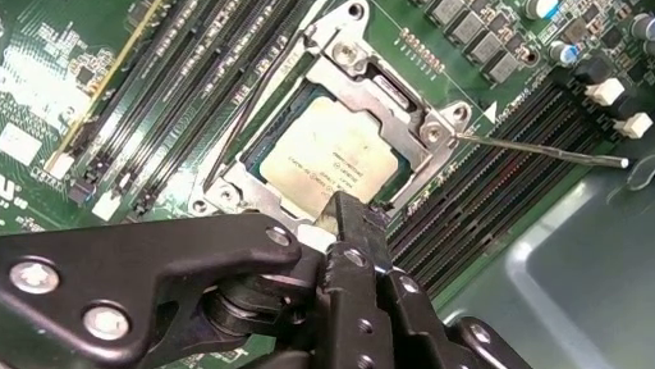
(1) From this photo, how wide is the seated cpu? Use a full sentence.
Solution: A grasp on the seated cpu requires a jaw opening of about 51 millimeters.
(2) How far is the thin locking lever at x=546, y=151 away from the cpu cover at x=434, y=127? Use a full sentence.
Solution: The thin locking lever and the cpu cover sit about 41 millimeters from each other.
(3) In this picture, how far from the camera is the thin locking lever? Tell me briefly.
Solution: The thin locking lever sits 179 millimeters from the camera.
